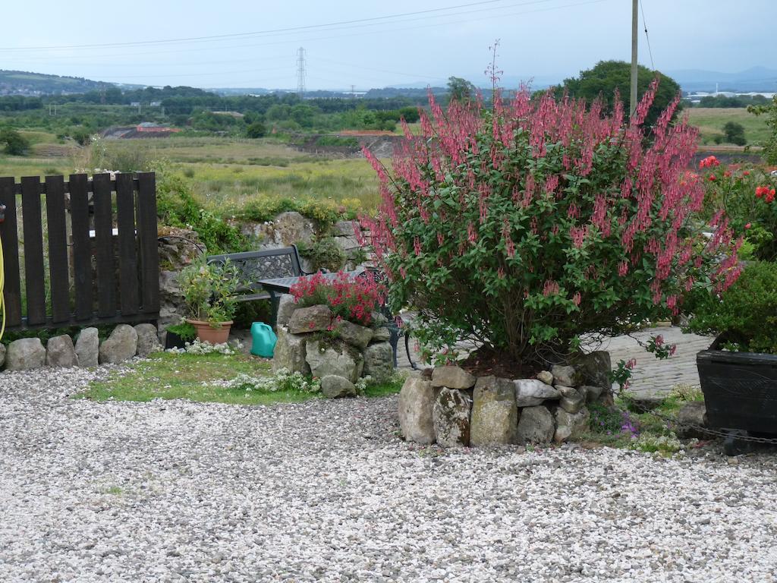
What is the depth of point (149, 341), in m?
8.48
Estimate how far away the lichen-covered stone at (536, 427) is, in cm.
518.4
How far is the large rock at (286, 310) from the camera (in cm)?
792.6
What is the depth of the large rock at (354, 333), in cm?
700.4
